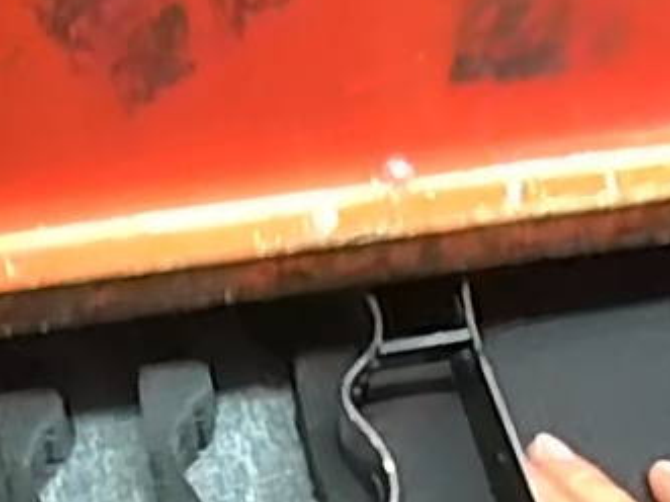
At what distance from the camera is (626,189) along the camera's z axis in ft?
1.376

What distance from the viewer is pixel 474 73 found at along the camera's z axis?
0.386 metres

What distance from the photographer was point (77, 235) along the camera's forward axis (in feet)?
1.256

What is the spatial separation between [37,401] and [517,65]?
190 mm

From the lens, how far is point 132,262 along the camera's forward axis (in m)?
0.383

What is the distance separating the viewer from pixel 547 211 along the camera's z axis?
0.412m

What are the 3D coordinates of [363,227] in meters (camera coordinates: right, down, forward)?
(0.008, -0.007, 0.401)

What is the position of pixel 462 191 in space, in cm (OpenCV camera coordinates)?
(3.9, -1.8, 41.3)

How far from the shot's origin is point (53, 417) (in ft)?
1.397

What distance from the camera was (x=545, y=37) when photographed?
0.384 metres

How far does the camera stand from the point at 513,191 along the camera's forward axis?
414mm

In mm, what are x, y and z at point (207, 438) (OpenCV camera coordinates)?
(-45, 66, 445)

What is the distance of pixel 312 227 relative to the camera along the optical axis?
399mm
